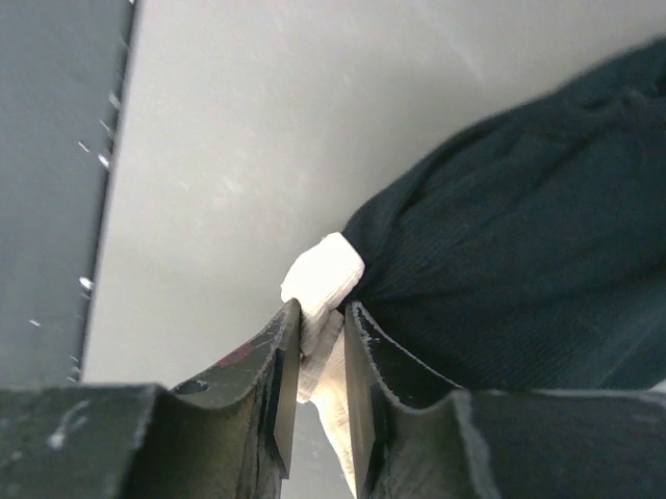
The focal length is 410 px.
[INFO] the spot at pixel column 378, row 235 camera range (cm): 14
[INFO] nearer item, the spot at pixel column 359, row 303 vs the spot at pixel column 22, row 346: spot at pixel column 359, row 303
[INFO] the spot at pixel column 233, row 81 z distance from camera (cm): 14
